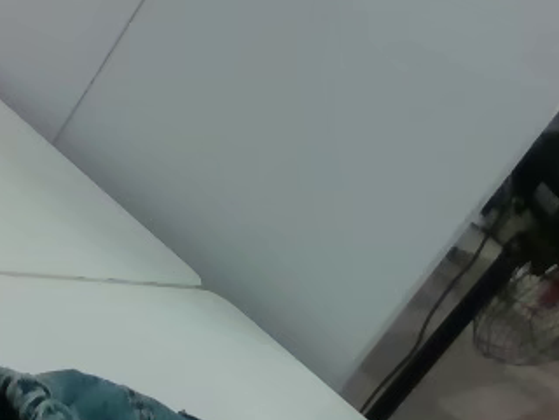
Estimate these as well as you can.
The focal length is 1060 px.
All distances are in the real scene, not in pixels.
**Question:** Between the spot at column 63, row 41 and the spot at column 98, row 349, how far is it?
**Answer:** ~0.489 meters

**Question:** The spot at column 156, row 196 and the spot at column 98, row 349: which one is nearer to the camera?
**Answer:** the spot at column 98, row 349

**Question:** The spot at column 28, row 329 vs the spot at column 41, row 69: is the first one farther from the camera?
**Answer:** no

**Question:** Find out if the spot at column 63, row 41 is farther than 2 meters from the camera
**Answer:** no

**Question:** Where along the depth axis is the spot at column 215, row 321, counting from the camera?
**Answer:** ~0.859 meters

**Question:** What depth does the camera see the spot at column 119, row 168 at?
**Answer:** ~1.024 meters

